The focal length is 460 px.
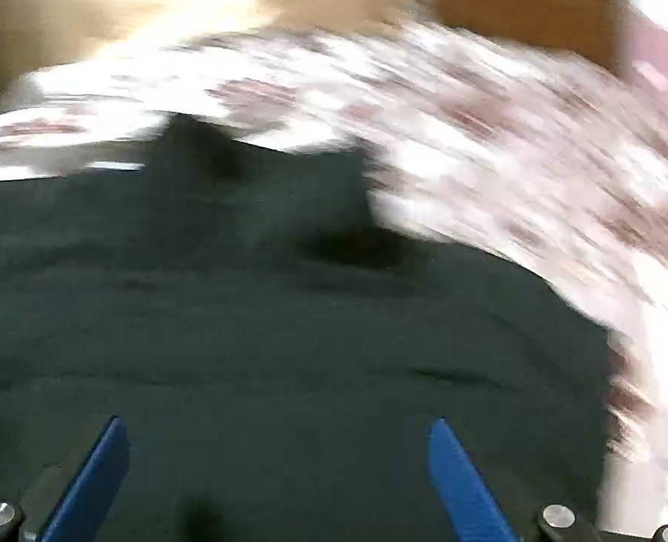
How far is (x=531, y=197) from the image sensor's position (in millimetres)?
501

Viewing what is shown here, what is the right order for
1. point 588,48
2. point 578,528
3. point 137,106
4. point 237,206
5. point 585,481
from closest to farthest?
point 578,528
point 585,481
point 237,206
point 137,106
point 588,48

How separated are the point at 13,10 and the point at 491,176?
1233 mm

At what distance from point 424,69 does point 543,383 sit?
0.884 meters

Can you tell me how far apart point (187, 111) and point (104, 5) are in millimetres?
626

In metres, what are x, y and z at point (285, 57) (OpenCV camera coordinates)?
(-0.087, -0.436, 0.868)

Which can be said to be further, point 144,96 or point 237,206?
point 144,96

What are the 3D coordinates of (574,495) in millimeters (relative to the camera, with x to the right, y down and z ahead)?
(130, 113, 197)

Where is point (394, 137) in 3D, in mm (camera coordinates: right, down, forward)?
(81, -172, 578)

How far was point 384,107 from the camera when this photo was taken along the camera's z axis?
63.6cm

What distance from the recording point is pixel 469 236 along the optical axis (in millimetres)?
427

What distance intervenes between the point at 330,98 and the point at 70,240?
1.460 feet

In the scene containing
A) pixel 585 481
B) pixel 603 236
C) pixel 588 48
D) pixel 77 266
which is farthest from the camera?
pixel 588 48

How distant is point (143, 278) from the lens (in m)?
0.300

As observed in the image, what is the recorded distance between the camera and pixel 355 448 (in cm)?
20.1

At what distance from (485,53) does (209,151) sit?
992 millimetres

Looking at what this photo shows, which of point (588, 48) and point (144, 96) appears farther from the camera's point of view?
point (588, 48)

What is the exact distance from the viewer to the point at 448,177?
0.511 metres

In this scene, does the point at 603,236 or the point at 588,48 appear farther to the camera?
the point at 588,48

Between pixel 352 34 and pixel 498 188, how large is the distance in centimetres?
82.5

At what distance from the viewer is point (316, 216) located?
1.036 ft

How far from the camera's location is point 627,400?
0.290m

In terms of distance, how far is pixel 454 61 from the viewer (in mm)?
1083
